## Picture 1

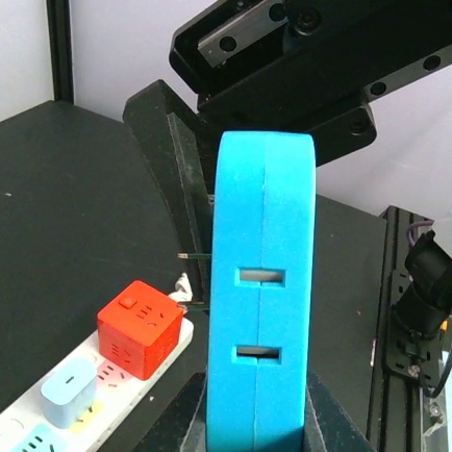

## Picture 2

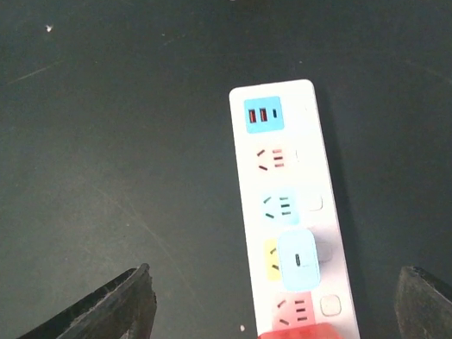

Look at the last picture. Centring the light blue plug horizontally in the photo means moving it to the left.
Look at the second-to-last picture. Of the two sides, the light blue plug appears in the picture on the left.
